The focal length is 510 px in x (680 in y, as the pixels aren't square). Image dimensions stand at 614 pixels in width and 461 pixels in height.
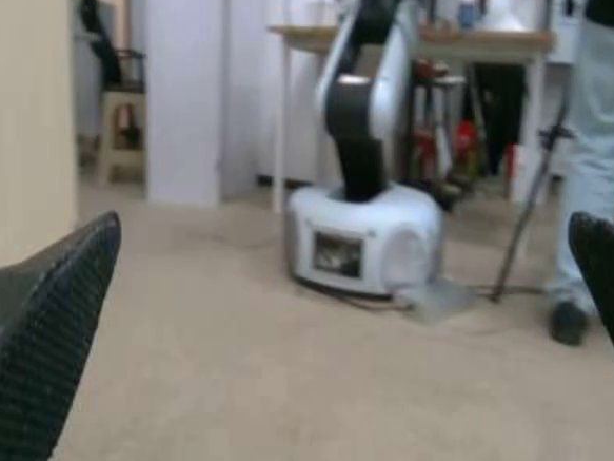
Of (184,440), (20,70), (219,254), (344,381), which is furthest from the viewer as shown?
(219,254)

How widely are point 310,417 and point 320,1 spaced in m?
1.634

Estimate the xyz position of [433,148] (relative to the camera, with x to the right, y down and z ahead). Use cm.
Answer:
(63.5, -31.0, 257.1)

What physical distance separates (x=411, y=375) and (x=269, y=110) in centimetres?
159.8

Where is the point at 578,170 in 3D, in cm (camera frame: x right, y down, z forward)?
(66.9, -11.1, 126.0)

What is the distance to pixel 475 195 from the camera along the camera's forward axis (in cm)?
267.8

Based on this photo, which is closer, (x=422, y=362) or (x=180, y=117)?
(x=422, y=362)

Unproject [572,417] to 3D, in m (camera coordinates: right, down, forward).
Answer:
(0.499, 0.263, 0.968)

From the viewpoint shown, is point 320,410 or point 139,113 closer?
point 320,410

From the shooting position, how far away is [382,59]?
151.5 cm

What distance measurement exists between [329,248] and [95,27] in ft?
6.911

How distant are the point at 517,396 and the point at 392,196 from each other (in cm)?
58.1

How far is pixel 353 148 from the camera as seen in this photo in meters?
1.445

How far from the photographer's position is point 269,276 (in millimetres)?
1516

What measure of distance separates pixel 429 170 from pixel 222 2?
118.9 centimetres

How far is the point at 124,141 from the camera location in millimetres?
2493

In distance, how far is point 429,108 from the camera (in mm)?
2638

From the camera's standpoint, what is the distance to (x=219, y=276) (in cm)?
149.9

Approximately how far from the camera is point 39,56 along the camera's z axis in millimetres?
1354

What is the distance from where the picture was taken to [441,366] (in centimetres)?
110.5

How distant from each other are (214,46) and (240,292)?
3.132ft

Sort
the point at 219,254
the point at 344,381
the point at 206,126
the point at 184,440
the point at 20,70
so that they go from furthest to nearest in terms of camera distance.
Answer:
the point at 206,126 → the point at 219,254 → the point at 20,70 → the point at 344,381 → the point at 184,440

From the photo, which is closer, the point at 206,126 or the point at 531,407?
the point at 531,407
